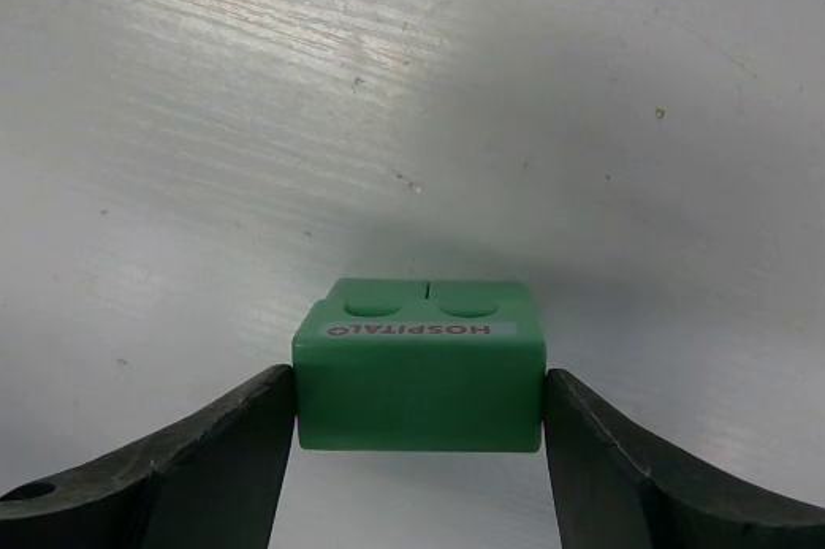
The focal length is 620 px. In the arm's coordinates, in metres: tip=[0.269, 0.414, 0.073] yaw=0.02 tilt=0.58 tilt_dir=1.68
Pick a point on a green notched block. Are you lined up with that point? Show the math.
Green notched block: at (412, 364)
Where the gripper would land: (417, 383)
Gap right in the picture ≈ -0.001 m
Gap up in the picture ≈ 0.006 m
Picture right, in the arm's axes = (cos(yaw), sin(yaw)) = (cos(0.02), sin(0.02)) = (1.000, 0.020)
Picture up, in the arm's axes = (-sin(yaw), cos(yaw)) = (-0.020, 1.000)
Move = gap right × picture right + gap up × picture up = -0.001 × (1.000, 0.020) + 0.006 × (-0.020, 1.000) = (-0.001, 0.006) m
Target = tip + move = (0.269, 0.414) + (-0.001, 0.006) = (0.268, 0.420) m
Distance to move = √((-0.001)² + 0.006²) = 0.006 m
Lined up (within 0.02 m)? 0.006 < 0.02, so yes
